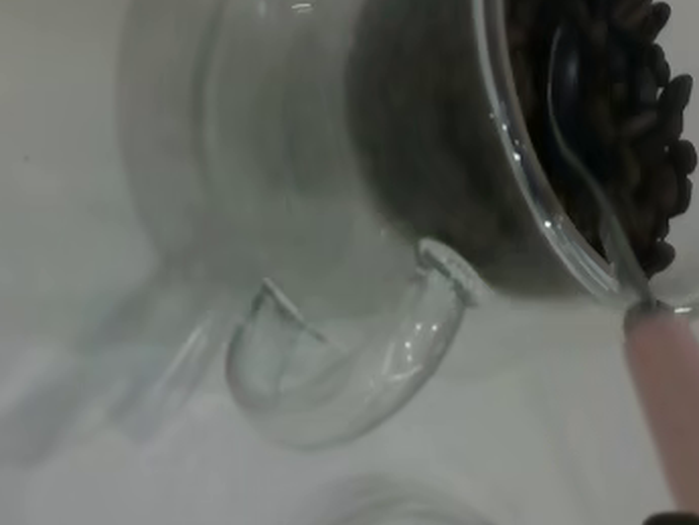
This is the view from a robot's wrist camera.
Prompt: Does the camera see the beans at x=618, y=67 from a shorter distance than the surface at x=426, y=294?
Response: No.

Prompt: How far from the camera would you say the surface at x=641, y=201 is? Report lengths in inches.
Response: ~9in.

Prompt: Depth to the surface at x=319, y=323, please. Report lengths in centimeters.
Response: ~26cm.

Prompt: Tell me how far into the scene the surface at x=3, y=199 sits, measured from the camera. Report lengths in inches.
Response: ~8in.

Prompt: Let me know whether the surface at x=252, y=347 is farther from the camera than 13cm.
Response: Yes.

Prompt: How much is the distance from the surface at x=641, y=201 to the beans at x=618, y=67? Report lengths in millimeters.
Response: ~25mm.

